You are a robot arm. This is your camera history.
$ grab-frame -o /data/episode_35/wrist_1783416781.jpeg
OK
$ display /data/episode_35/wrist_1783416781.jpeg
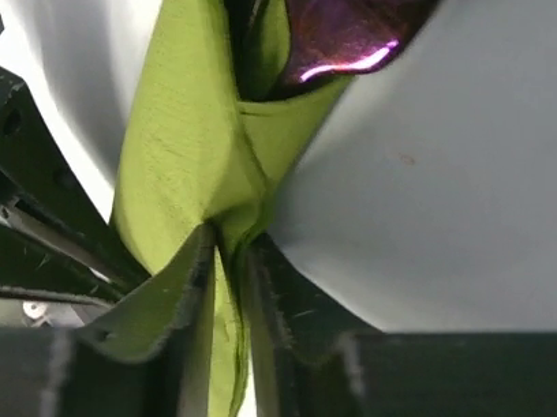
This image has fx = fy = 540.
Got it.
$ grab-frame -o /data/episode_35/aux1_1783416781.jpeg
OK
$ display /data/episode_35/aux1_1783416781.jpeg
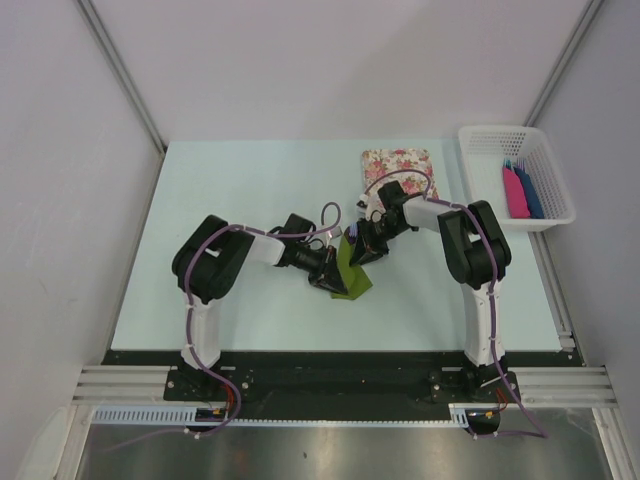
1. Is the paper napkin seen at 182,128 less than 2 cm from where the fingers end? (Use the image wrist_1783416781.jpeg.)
Nope
